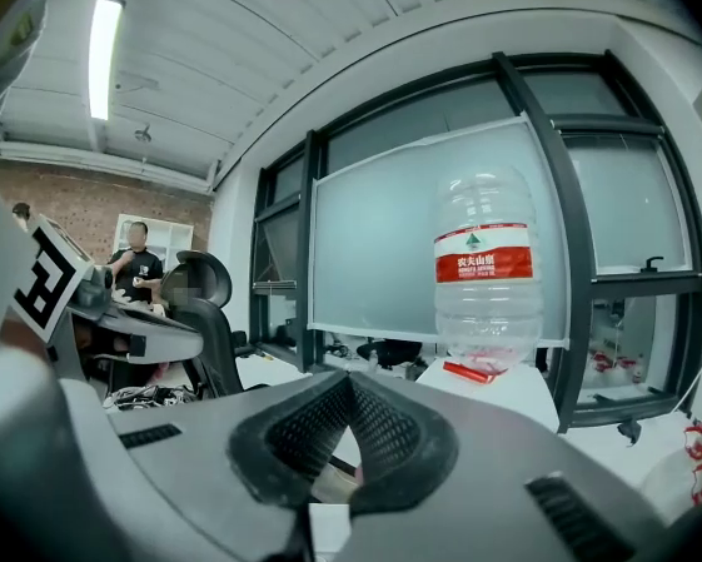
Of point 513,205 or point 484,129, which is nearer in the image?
point 513,205

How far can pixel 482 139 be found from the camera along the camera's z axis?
767 mm

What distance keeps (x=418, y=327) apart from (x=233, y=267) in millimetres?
1841

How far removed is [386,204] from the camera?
1113mm

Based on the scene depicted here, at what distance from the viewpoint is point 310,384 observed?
0.093m

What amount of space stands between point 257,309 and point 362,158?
1845 millimetres

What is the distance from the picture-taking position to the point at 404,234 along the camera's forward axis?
41.02 inches

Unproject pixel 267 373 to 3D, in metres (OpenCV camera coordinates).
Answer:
(-0.661, 0.736, 1.352)

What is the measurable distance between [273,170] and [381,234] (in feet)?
5.866

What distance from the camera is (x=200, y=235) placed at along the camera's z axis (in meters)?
2.319

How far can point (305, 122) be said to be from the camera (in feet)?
4.462

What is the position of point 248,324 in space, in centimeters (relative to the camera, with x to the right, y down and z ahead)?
(-113.0, 48.9, 192.4)

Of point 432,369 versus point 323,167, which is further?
point 323,167

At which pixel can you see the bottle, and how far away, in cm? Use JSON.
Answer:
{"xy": [488, 277], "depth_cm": 28.2}

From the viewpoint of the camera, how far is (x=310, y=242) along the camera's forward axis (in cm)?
146.3

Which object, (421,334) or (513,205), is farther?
(421,334)

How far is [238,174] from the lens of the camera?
184.5 cm

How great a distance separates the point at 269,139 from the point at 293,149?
27.1cm
